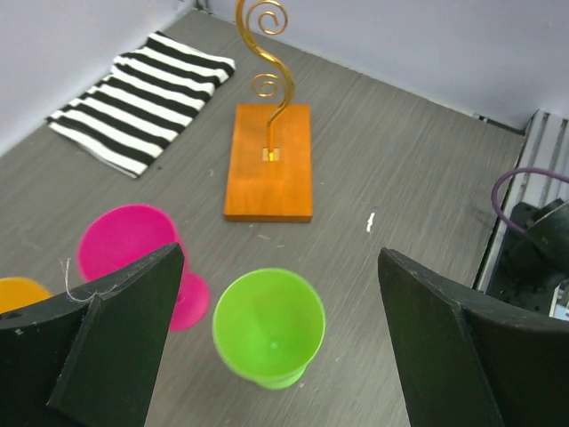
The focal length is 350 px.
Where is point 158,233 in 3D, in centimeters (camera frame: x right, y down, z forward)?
(-11.9, 1.7, 33.0)

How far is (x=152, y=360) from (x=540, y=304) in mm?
470

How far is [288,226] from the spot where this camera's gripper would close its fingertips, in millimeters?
335

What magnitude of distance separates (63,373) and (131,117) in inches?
22.94

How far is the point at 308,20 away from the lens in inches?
27.22

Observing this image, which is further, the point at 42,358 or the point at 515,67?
the point at 515,67

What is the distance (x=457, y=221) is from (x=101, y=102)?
0.604 metres

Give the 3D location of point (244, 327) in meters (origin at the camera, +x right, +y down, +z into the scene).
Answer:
(-0.036, 0.100, 0.310)

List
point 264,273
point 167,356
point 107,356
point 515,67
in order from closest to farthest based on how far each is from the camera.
point 107,356, point 264,273, point 167,356, point 515,67

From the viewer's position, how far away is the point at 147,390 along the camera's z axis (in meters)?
0.113

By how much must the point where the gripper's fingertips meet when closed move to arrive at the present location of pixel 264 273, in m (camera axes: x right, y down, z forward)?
(-0.014, 0.030, 0.130)

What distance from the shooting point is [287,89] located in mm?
415

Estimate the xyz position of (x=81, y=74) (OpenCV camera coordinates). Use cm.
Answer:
(-37.0, -25.6, 62.7)

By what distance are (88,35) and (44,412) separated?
0.713m

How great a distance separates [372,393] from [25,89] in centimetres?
67.8

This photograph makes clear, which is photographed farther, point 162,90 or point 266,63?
point 266,63

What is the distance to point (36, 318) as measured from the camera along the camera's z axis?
6.9 cm

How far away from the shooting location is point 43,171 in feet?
1.742

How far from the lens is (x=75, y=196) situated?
0.508m

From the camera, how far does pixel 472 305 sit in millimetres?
85

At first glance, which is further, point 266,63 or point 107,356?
point 266,63

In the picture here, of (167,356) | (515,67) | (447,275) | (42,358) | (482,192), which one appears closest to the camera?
(42,358)

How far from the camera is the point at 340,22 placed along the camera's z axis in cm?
66.0

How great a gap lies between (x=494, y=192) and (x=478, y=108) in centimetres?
22.8

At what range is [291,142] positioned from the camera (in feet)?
1.750

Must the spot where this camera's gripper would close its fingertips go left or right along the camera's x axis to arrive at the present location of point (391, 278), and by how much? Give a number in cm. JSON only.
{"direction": "right", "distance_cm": 4.3}

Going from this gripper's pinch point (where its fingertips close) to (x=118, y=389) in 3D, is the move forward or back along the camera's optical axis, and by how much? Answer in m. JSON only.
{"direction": "back", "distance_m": 0.056}
